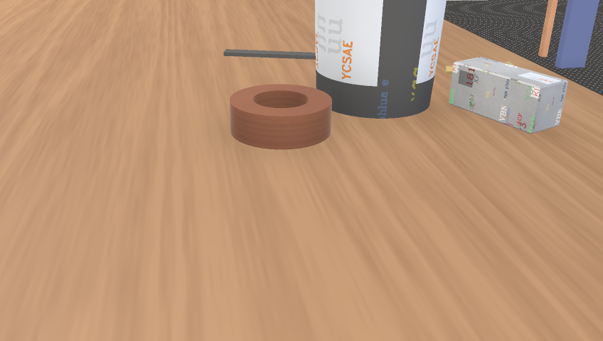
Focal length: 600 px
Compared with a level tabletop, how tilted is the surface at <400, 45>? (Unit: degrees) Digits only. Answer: 88
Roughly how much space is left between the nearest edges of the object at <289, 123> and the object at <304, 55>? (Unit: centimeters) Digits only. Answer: 13.6
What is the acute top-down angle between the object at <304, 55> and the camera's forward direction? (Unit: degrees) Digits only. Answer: 86
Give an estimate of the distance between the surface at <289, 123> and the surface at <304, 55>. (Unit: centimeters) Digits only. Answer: 19.5
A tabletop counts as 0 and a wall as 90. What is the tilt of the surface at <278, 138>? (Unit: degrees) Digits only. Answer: 90
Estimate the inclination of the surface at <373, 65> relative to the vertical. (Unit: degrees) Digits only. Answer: 2
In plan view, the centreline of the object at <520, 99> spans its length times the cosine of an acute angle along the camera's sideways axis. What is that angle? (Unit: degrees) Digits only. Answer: 56
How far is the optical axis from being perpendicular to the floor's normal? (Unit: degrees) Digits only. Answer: 25
